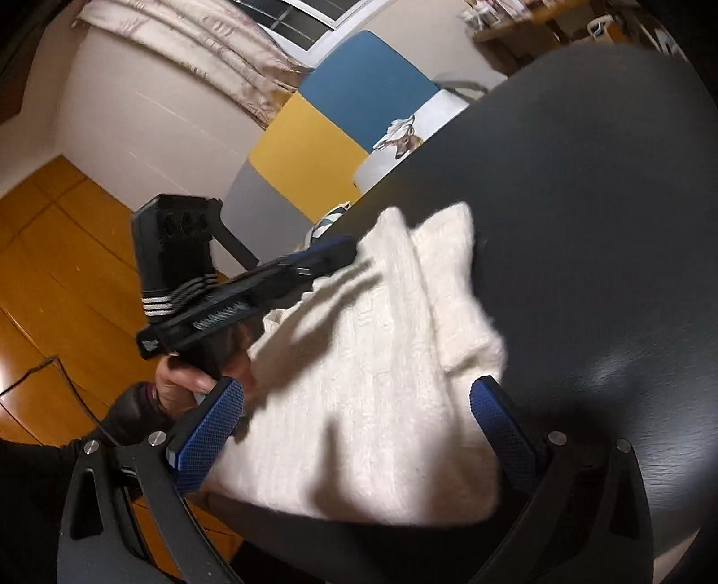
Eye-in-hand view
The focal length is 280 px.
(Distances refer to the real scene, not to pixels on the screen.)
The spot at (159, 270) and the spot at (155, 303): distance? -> 24 millimeters
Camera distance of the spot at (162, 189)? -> 1494 millimeters
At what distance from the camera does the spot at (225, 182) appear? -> 1440 millimeters
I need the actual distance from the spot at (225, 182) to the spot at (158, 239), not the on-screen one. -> 1593 millimeters
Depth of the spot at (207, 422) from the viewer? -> 78 millimeters
